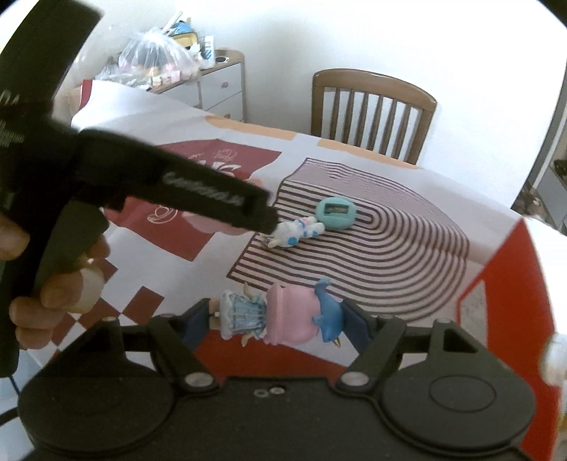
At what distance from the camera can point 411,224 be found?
256mm

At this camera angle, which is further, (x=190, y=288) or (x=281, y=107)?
(x=281, y=107)

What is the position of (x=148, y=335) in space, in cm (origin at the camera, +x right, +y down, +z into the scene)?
(-4.5, 3.2, 7.9)

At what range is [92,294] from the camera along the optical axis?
9.8 cm

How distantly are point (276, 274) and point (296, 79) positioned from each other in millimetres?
941

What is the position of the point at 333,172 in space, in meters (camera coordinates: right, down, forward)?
(0.071, -0.090, 0.326)

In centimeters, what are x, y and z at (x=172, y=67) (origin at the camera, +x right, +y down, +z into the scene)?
(-30.7, -50.6, 59.9)

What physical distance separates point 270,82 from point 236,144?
0.752 metres

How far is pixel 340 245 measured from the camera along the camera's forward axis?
0.242 m

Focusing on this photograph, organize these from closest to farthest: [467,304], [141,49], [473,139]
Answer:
1. [467,304]
2. [141,49]
3. [473,139]

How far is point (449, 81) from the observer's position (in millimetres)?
656

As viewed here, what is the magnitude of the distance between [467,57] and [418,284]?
3.019 ft

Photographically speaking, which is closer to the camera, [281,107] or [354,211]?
[354,211]

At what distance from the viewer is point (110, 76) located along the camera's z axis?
0.498 metres

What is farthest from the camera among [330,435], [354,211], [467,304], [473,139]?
[473,139]

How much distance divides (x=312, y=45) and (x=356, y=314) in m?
1.003

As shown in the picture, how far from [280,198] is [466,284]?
0.709 feet

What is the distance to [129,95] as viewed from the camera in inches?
18.68

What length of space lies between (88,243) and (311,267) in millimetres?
176

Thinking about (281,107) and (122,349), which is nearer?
(122,349)

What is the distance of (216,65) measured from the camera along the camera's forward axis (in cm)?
77.5

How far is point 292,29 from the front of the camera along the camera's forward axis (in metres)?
0.742

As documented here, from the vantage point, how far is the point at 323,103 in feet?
2.800
